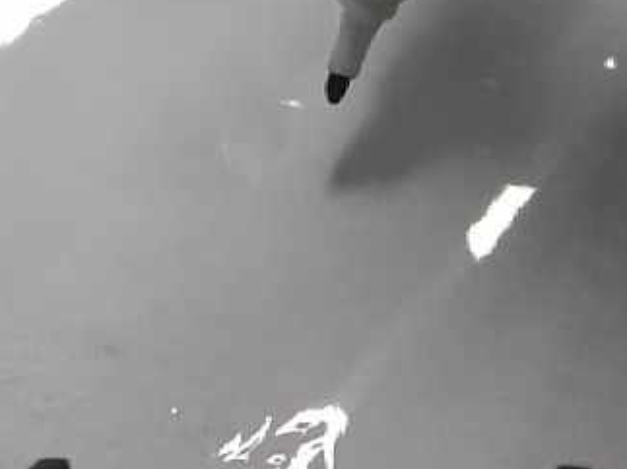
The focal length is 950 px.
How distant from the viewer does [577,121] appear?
0.796 feet

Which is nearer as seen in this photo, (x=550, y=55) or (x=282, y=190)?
(x=282, y=190)

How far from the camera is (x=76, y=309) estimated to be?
0.190 m

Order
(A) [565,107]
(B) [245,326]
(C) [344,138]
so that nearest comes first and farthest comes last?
(B) [245,326], (C) [344,138], (A) [565,107]

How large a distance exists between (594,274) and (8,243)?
133 millimetres

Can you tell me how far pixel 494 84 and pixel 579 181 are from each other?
3.2 cm

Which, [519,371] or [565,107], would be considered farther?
[565,107]

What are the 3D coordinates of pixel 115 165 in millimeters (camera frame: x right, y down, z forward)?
(-42, -15, 203)

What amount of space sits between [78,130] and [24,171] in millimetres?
15

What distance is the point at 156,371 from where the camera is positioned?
0.624 ft

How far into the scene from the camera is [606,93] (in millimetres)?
249

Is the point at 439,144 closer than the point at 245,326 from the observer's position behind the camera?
No

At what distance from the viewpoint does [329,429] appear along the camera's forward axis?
0.196 meters

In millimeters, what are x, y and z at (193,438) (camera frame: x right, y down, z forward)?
(-24, 40, 187)

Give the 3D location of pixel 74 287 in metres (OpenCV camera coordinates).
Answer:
(-0.048, 0.011, 0.191)

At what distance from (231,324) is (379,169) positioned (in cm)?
5.2

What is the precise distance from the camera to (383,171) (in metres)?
0.221

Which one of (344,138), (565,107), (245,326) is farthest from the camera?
(565,107)

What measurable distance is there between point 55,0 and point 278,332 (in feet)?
0.286

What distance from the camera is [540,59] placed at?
0.246 metres

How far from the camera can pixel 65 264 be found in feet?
0.631

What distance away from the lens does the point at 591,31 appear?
254 mm

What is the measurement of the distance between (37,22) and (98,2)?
1.4 cm
